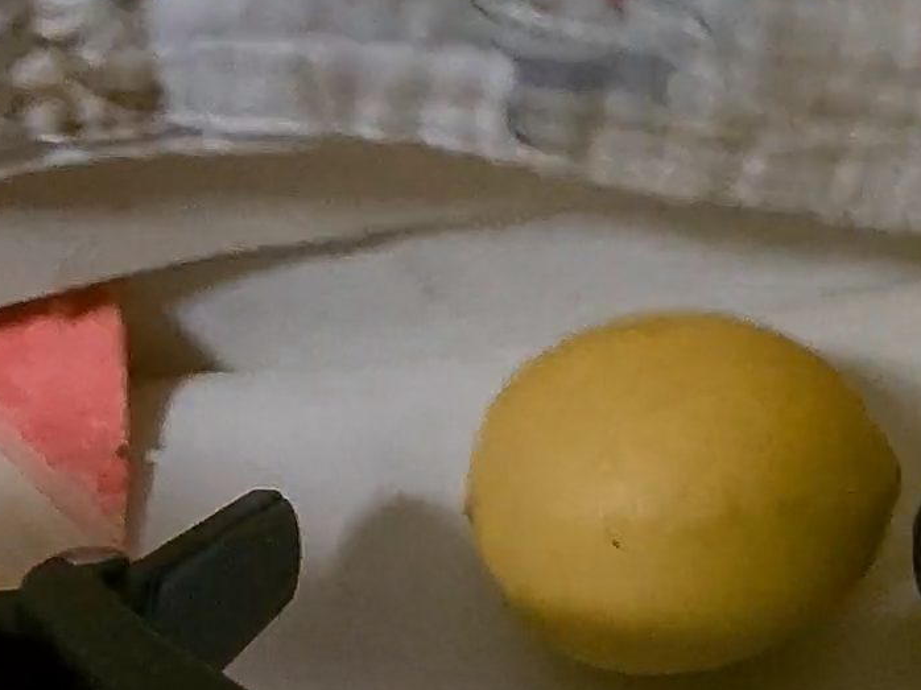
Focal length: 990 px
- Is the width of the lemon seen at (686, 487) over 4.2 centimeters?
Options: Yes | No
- Yes
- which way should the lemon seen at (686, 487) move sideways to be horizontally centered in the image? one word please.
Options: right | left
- left
